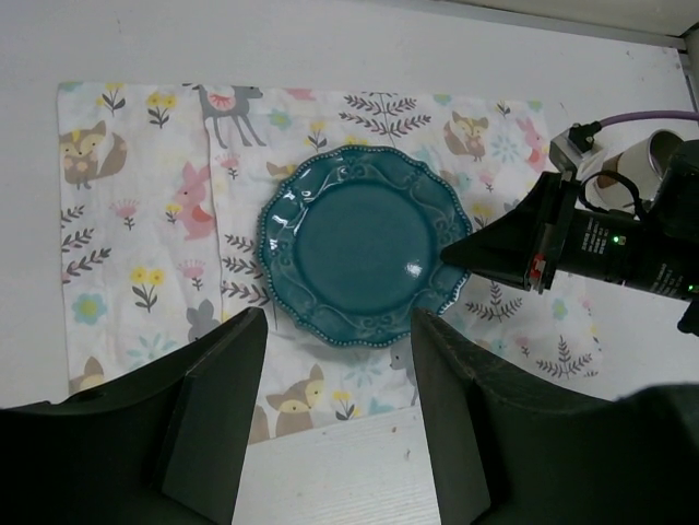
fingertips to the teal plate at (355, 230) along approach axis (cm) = 22.8
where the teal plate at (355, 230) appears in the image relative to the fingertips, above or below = above
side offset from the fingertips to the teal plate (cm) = right 1.0
